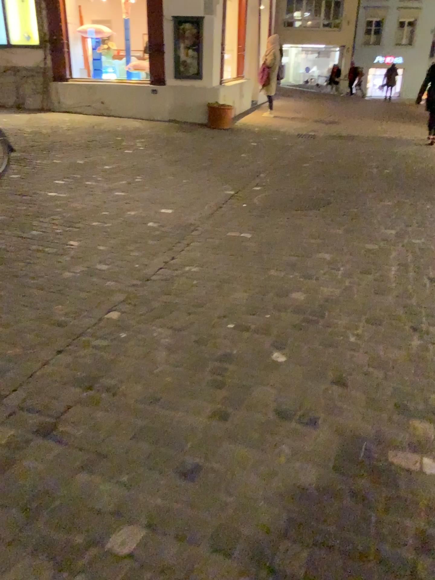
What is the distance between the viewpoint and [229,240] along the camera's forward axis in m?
3.68

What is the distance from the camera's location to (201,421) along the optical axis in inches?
71.3

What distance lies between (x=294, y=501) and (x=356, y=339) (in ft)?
3.51

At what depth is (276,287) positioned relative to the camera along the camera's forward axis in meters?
2.92

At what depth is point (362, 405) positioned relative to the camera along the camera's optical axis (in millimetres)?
1907

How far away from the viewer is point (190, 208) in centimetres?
442

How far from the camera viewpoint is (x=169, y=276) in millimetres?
3045

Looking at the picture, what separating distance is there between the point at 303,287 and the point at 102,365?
4.38ft

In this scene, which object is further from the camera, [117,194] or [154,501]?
[117,194]

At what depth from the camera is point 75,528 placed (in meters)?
1.39

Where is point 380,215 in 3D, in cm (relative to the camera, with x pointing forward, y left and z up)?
(432, -147, 61)

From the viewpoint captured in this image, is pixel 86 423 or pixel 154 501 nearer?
pixel 154 501

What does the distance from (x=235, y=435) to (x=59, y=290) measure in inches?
60.0

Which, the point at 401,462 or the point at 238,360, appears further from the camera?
the point at 238,360

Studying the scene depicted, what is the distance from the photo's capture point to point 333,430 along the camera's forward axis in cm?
177

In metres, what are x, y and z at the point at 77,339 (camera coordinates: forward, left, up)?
(2.34, 0.68, -0.27)

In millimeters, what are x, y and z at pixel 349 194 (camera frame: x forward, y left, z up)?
(4977, -1369, 919)

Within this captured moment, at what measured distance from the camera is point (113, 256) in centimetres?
329

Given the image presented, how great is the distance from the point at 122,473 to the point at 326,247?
8.08 ft

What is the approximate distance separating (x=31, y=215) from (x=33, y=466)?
277cm

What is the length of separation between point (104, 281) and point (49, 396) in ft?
3.60

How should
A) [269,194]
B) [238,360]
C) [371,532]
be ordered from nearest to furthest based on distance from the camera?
[371,532]
[238,360]
[269,194]

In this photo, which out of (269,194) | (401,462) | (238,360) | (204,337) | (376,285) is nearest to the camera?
(401,462)
